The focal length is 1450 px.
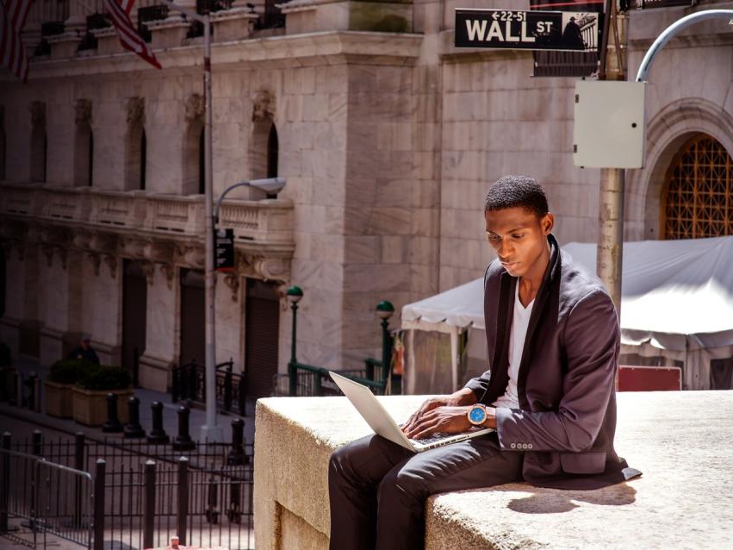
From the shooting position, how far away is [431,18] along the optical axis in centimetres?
2967

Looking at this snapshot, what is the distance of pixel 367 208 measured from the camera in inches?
1204

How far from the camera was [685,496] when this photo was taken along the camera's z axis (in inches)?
212

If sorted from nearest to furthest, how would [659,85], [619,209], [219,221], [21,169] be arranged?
[619,209] → [659,85] → [219,221] → [21,169]

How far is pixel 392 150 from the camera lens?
3065 centimetres

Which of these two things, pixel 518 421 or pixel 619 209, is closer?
pixel 518 421

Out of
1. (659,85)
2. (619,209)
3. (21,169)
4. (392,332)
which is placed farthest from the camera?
(21,169)

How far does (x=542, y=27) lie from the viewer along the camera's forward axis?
434 inches

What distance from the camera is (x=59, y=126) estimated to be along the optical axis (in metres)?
45.0

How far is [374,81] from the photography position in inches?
1192

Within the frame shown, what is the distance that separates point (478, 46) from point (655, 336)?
6566 mm

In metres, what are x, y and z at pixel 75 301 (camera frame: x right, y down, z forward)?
(-8.73, 0.79, 43.23)

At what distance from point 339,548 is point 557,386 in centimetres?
107

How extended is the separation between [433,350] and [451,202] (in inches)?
355

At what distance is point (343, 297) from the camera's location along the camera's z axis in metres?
30.4

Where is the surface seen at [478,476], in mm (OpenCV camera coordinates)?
(424, 762, 5477)

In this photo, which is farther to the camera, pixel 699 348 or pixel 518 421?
pixel 699 348

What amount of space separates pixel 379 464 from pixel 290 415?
154 cm

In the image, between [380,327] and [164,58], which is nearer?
[380,327]

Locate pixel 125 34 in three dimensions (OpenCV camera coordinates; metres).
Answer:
(-5.02, -5.00, 30.04)

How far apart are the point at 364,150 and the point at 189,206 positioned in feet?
20.6

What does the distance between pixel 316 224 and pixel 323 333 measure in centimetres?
236

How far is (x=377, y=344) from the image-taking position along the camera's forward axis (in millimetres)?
30785
